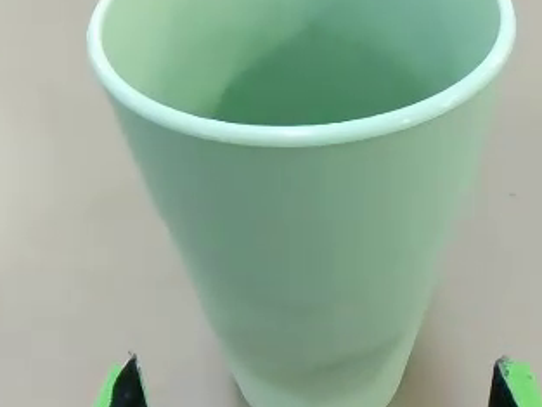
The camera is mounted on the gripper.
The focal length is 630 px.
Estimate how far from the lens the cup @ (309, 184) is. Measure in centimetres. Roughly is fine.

10cm

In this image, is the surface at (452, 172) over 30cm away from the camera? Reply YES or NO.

NO

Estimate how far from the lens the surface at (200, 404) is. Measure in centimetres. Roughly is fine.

23cm

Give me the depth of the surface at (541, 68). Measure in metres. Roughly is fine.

0.34m

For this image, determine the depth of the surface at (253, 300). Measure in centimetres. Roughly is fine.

14cm

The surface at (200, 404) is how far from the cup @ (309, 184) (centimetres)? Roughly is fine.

16cm

